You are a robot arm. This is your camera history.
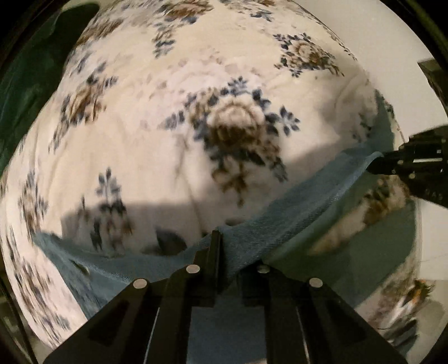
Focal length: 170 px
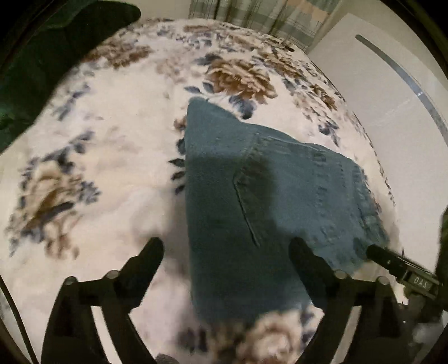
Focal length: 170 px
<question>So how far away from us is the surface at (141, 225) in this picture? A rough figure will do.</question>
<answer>16 cm</answer>
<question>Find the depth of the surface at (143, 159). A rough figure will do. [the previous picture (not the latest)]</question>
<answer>24 cm</answer>
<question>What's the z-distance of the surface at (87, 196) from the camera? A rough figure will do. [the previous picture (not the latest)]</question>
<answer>23 cm</answer>
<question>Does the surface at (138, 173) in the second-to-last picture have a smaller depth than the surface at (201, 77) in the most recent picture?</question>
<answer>Yes</answer>
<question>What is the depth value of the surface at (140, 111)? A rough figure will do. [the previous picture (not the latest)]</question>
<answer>25 cm</answer>
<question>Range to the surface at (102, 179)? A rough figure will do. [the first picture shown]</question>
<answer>23 cm</answer>
